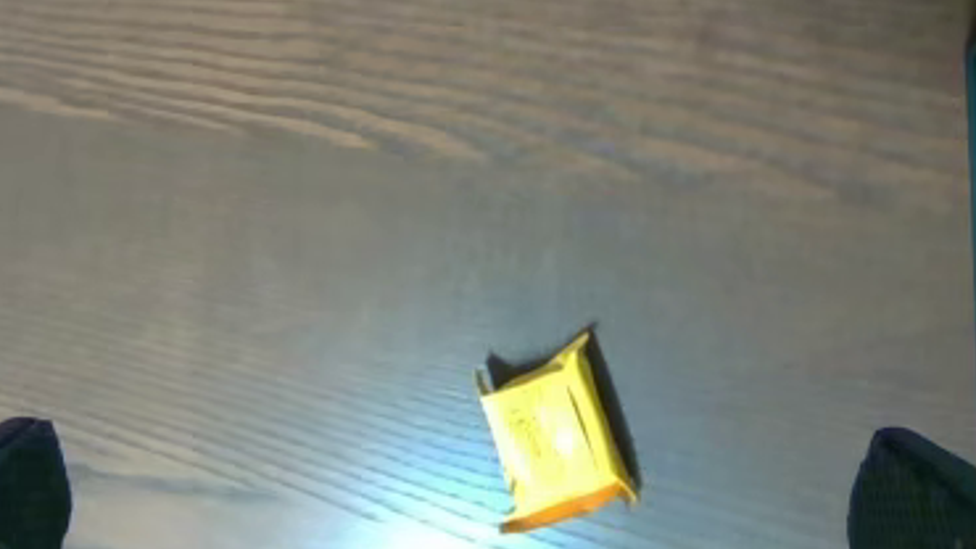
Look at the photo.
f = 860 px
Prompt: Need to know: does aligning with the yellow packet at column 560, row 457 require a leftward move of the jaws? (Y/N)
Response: N

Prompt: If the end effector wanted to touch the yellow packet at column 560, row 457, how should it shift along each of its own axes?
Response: 4.7 centimeters to the right / 20.5 centimeters down / 20.6 centimeters forward

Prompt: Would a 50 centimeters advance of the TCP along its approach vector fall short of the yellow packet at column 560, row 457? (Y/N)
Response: N

